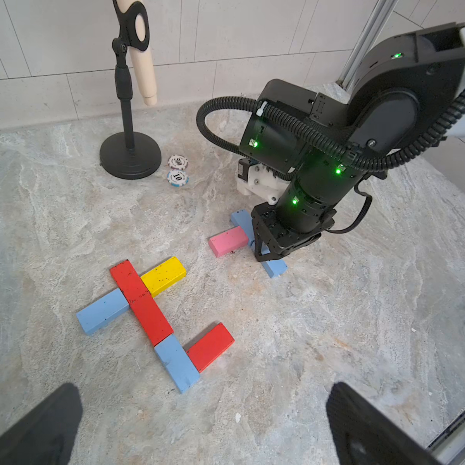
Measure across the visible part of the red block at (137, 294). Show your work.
Physical size: about 11.6 cm
Edges: (119, 264), (163, 338)
Size in the image = sqrt((163 - 119)^2 + (338 - 264)^2) = 86 px
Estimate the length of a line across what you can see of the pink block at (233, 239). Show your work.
Physical size: about 6.4 cm
Edges: (211, 248), (246, 234)
Size in the image = sqrt((246 - 211)^2 + (248 - 234)^2) = 38 px
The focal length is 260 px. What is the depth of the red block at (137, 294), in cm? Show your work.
Distance = focal length * physical size / size in the image = 260 * 11.6 / 86 = 35.1 cm
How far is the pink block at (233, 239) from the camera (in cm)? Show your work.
Distance = focal length * physical size / size in the image = 260 * 6.4 / 38 = 43.8 cm
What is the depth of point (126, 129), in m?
0.456
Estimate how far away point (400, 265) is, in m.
0.466
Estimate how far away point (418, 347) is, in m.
0.386
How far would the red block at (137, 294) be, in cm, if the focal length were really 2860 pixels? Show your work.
Distance = focal length * physical size / size in the image = 2860 * 11.6 / 86 = 385.8 cm
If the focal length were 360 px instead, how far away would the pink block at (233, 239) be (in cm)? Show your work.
Distance = focal length * physical size / size in the image = 360 * 6.4 / 38 = 60.6 cm
